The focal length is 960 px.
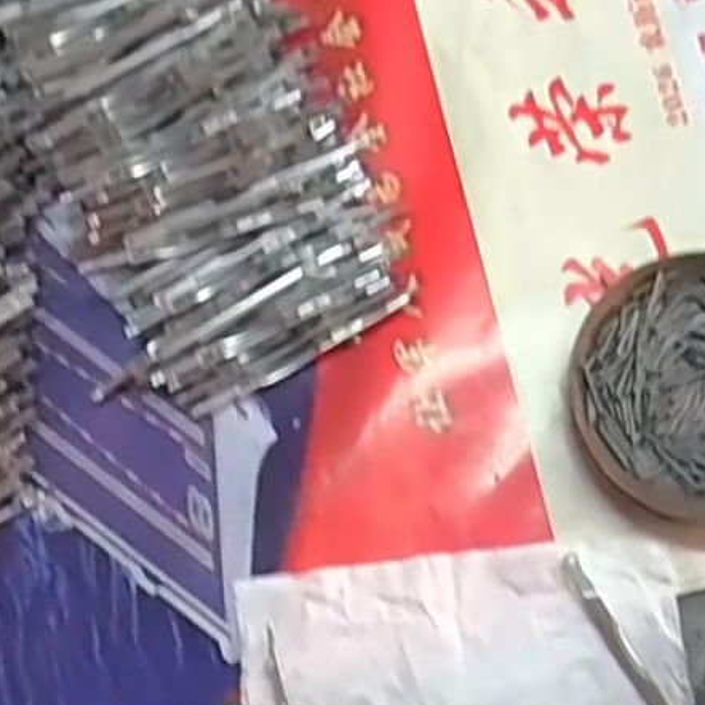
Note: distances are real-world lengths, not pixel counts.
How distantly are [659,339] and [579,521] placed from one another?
87mm

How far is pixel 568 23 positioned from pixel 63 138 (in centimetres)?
23.8

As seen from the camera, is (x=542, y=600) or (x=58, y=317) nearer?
(x=542, y=600)

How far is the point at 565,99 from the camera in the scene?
1.525 ft

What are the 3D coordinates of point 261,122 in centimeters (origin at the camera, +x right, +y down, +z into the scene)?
(-3.6, -9.5, 44.1)

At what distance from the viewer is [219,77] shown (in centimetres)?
44.6

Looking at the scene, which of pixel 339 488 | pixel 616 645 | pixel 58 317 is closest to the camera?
pixel 616 645

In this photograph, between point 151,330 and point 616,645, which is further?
point 151,330

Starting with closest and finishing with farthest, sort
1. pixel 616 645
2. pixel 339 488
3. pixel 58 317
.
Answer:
pixel 616 645 → pixel 339 488 → pixel 58 317

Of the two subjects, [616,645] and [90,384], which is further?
[90,384]

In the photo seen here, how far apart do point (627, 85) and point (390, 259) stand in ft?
0.469

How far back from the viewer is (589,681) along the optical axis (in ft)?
1.149

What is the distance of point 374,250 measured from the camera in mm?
435

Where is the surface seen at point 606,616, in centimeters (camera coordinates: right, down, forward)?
(10.0, 10.3, 35.8)

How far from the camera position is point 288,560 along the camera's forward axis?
392mm

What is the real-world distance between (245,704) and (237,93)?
0.258m

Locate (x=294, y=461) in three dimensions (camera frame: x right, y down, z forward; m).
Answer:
(-0.024, 0.047, 0.410)

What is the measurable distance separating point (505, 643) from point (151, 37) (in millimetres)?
305

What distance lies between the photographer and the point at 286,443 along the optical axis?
41.4 centimetres

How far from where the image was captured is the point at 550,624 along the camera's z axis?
36.5cm

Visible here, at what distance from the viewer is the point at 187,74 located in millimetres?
451

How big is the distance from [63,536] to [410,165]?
0.223 meters

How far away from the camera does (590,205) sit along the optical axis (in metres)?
0.444
